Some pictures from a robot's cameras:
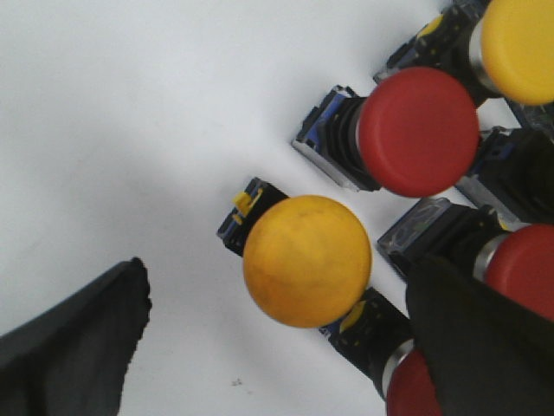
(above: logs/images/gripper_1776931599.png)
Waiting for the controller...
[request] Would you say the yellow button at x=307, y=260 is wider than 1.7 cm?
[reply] yes
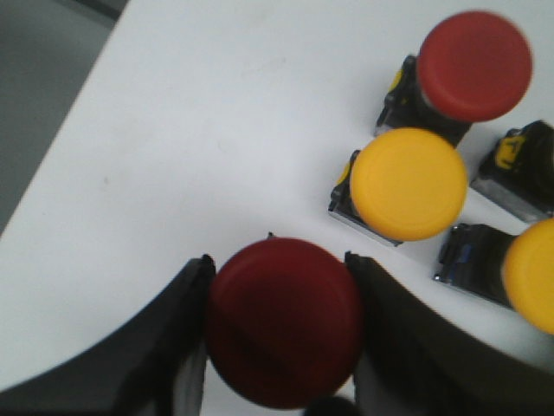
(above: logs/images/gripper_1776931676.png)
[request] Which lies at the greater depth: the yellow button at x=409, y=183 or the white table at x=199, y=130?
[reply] the white table
